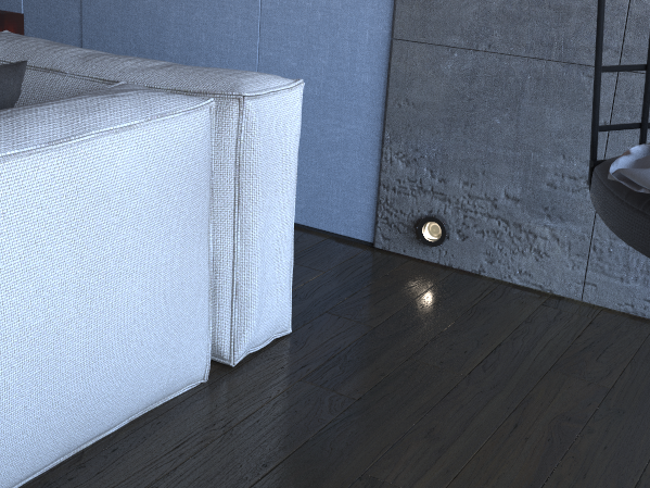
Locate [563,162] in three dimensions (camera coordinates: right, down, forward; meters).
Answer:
(0.67, -0.23, 2.70)

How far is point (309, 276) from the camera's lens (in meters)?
2.84

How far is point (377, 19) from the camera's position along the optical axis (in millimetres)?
2892

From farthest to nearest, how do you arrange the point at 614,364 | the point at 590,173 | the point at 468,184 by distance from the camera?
the point at 468,184
the point at 614,364
the point at 590,173

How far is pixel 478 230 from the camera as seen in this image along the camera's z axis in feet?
9.50

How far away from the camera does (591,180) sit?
62.4 inches

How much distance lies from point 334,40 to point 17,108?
1422mm

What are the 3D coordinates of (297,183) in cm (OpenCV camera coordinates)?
(-9, -20, 320)

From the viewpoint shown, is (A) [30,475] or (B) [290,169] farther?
(B) [290,169]

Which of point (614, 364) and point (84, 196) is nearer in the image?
point (84, 196)

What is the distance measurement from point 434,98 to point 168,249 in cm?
122

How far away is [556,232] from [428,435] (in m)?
0.95

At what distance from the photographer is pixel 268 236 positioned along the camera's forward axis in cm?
225

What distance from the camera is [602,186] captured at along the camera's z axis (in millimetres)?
1491

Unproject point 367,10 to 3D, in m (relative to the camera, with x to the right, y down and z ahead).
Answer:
(0.13, -0.71, 2.90)

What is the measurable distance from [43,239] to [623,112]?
1.64m

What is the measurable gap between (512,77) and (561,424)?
104 centimetres

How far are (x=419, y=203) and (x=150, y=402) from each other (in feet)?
4.04

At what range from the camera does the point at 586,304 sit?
2783 millimetres

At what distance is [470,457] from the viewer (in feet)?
6.49

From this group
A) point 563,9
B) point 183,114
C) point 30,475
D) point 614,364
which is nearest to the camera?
point 30,475

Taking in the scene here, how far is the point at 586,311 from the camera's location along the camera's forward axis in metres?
2.74

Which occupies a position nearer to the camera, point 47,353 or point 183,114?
point 47,353
